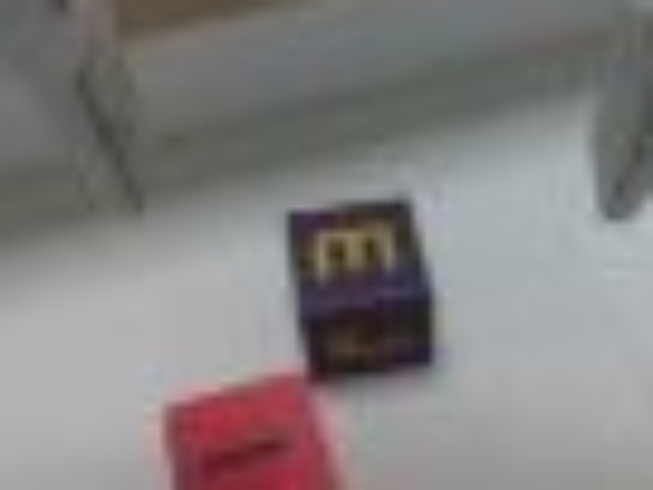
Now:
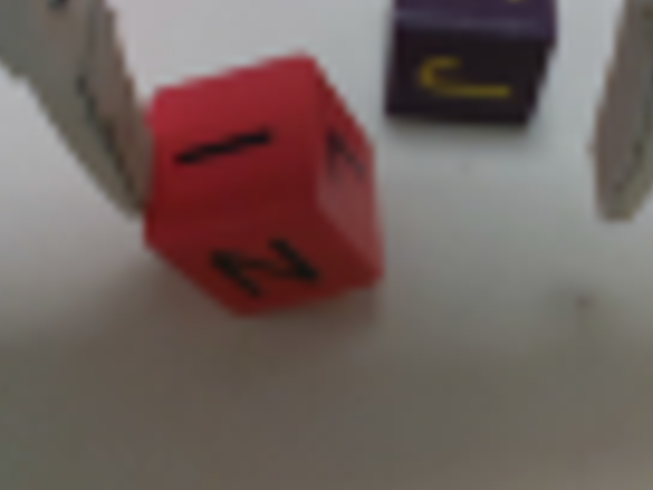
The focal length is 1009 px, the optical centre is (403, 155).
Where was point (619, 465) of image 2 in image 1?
out of view
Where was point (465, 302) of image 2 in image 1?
out of view
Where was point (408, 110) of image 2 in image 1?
[328, 376]
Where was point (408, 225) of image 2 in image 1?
[350, 476]
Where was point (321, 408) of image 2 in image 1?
out of view
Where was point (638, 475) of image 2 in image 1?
out of view
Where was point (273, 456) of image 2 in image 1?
out of view
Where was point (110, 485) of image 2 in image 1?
out of view
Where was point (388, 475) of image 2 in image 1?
out of view
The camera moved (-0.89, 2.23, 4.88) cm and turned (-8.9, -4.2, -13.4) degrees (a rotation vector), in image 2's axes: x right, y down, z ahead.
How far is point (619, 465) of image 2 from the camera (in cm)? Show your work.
Match in image 1: out of view, so can't triangulate
Depth by eye ≈ 19.1 cm
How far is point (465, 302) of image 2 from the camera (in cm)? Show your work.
Match in image 1: out of view, so can't triangulate
Depth by eye ≈ 20.6 cm
